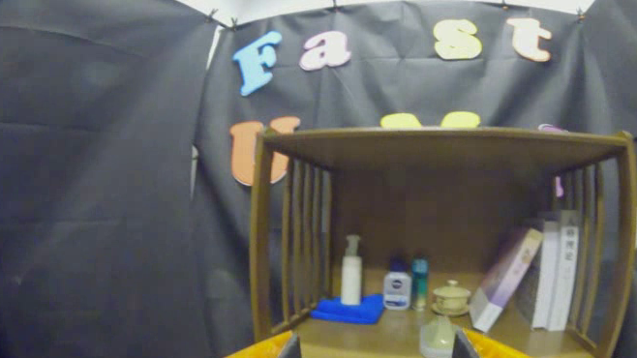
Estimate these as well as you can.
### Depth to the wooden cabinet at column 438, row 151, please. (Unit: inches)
18.6

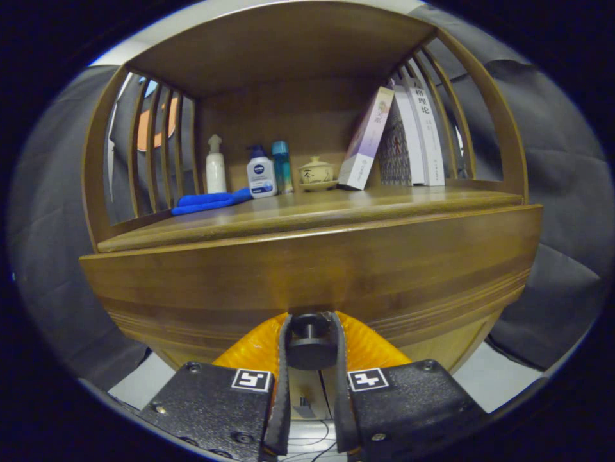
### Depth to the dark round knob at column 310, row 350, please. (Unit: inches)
3.7

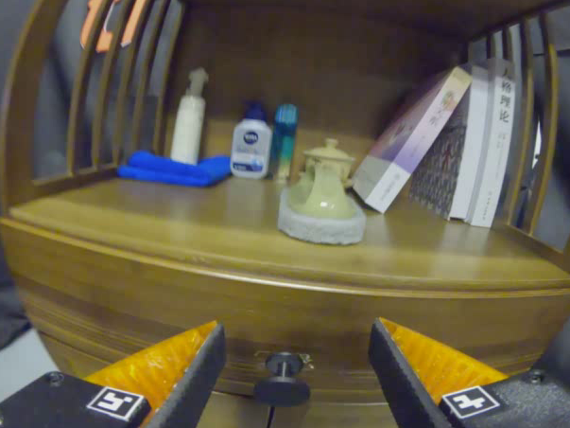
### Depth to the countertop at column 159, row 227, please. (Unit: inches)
8.8

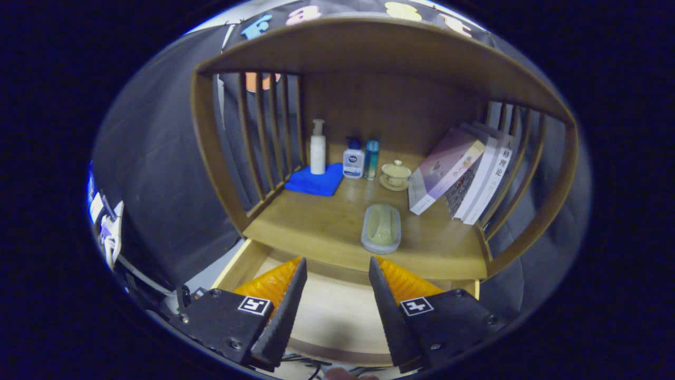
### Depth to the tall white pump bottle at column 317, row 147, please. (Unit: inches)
18.0

